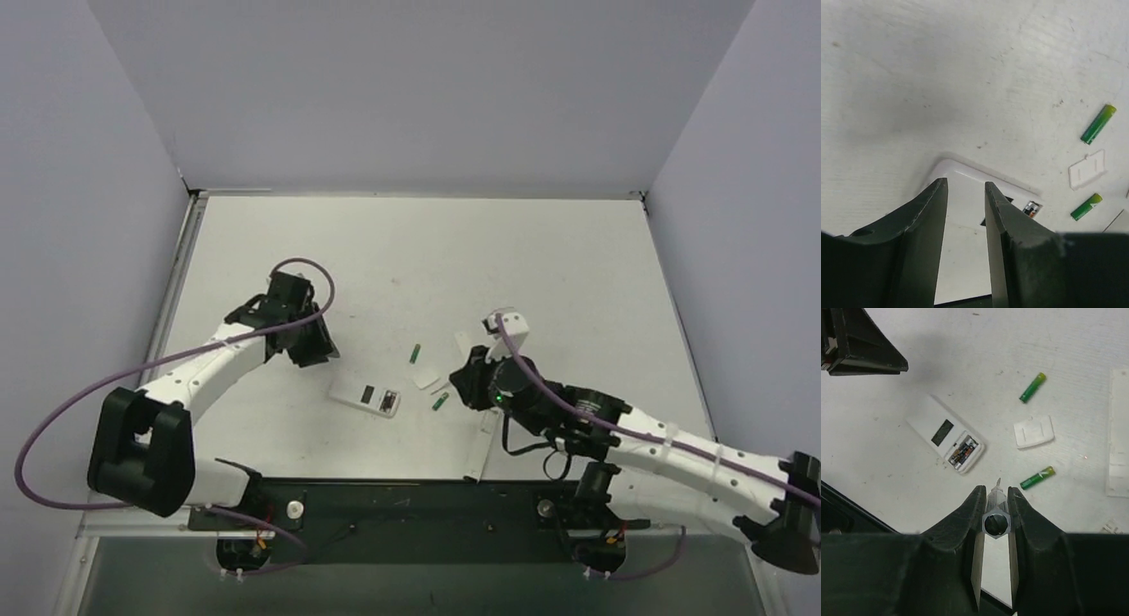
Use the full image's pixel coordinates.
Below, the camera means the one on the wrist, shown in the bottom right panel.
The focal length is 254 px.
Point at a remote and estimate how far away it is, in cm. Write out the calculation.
Position in the image: (939, 430)
Opposite edges: (933, 448), (958, 420)
Size in the image = sqrt((958 - 933)^2 + (448 - 420)^2) = 38 px
Physical size: about 5.2 cm
Distance = focal length * physical size / size in the image = 254 * 5.2 / 38 = 34.8 cm
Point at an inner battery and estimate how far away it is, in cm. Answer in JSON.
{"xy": [963, 450], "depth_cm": 33.7}
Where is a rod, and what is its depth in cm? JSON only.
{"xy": [994, 522], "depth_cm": 10.6}
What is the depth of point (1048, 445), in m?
0.306
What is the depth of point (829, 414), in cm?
46.7
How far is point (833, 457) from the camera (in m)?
0.443
